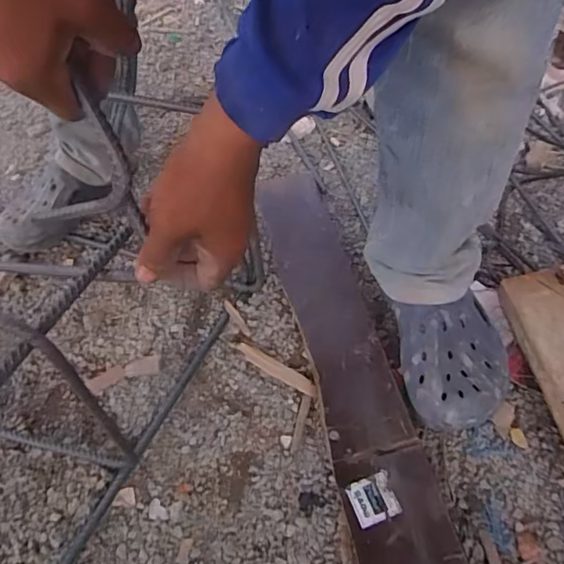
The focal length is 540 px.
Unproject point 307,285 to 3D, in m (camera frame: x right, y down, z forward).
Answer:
(0.033, 0.005, 0.697)

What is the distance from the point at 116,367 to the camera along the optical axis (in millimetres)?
663

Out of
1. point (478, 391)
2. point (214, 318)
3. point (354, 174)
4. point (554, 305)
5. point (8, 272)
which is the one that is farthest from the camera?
point (354, 174)

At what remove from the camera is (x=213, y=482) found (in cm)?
55.4

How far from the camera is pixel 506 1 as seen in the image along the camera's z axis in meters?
0.315

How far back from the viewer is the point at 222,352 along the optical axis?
65.8 cm

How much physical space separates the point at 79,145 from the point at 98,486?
0.489 meters

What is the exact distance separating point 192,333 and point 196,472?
185mm

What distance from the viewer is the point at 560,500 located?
50.5 cm

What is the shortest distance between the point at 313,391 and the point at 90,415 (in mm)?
258

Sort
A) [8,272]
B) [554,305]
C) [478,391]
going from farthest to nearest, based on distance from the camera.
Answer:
[8,272]
[554,305]
[478,391]

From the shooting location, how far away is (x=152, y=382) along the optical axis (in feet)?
2.100

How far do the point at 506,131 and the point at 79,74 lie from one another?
303mm

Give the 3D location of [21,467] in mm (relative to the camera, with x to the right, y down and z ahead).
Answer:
(-282, 201, 582)

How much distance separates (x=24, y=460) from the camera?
23.14 inches

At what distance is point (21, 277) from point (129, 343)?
220 mm

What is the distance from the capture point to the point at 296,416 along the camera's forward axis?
1.933 ft

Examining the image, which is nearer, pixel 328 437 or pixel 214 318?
pixel 328 437

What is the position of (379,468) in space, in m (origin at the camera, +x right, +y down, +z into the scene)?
(0.094, 0.180, 0.519)

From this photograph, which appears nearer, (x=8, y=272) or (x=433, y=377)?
(x=433, y=377)

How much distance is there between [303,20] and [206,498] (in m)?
0.453

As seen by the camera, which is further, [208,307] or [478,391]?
[208,307]

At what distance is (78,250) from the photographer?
80.8cm
